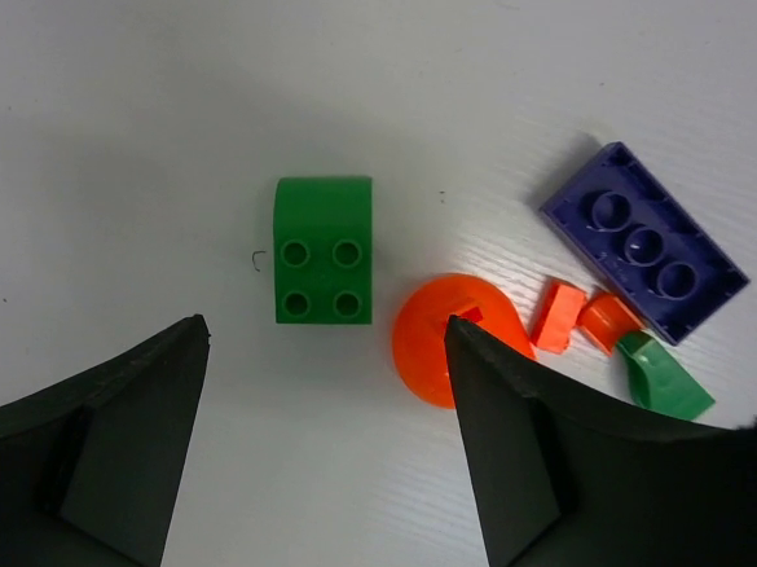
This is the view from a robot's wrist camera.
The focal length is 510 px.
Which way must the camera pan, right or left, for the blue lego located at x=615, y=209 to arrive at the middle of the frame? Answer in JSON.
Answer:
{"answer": "right"}
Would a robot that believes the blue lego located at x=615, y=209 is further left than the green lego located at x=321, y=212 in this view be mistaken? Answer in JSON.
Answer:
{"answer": "yes"}
